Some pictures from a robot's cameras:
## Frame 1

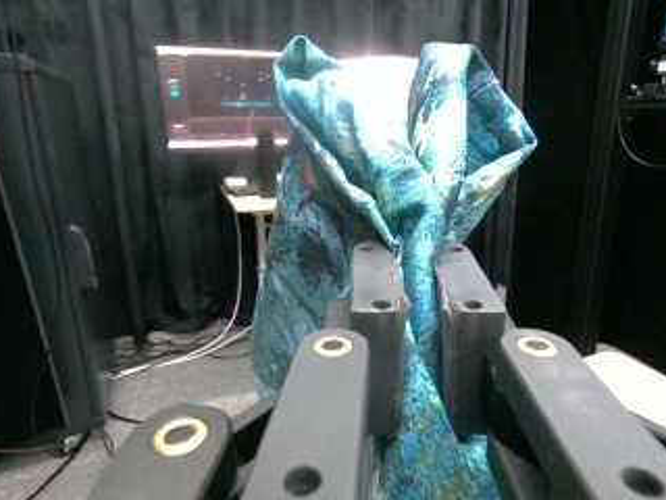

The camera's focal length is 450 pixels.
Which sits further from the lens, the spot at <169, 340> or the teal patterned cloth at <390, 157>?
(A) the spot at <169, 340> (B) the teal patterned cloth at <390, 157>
A
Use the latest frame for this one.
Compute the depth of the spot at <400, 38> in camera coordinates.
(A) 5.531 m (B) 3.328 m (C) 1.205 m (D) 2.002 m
D
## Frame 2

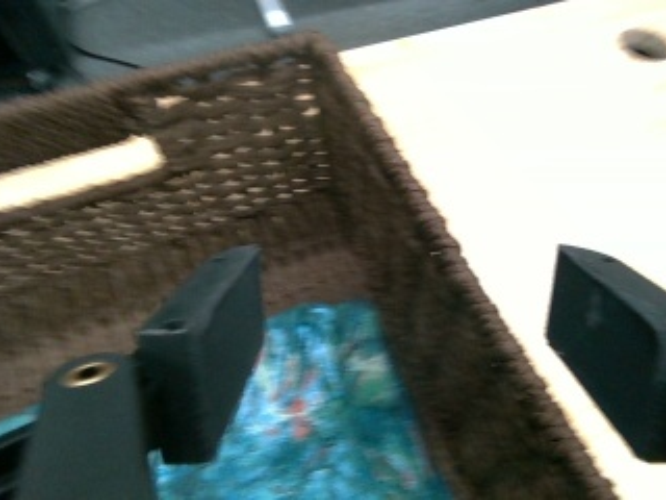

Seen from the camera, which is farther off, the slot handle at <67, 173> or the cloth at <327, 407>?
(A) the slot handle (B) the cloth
A
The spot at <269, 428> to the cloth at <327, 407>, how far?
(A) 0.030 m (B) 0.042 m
A
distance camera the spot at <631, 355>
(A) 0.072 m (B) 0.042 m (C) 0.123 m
A
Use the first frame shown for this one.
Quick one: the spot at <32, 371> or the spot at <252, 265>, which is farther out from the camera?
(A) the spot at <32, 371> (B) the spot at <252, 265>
B
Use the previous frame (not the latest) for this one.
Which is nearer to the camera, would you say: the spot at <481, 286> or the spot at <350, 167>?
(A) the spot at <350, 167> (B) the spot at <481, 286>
B
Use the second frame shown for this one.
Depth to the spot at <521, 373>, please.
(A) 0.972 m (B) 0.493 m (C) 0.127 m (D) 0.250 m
C
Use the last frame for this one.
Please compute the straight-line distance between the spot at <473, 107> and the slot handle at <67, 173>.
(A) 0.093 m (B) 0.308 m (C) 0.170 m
B
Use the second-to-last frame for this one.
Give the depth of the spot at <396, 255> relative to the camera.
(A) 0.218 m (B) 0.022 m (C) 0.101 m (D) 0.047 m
C
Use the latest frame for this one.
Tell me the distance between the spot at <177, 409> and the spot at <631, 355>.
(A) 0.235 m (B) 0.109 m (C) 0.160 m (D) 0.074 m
D
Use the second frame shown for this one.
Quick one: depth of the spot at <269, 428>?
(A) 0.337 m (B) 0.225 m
B
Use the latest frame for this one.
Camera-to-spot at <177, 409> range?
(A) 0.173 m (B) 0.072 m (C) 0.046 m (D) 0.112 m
B
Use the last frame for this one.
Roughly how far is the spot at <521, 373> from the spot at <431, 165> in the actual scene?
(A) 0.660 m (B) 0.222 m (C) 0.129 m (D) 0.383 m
B
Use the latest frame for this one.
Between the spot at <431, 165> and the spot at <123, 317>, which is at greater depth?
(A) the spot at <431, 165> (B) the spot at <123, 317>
A
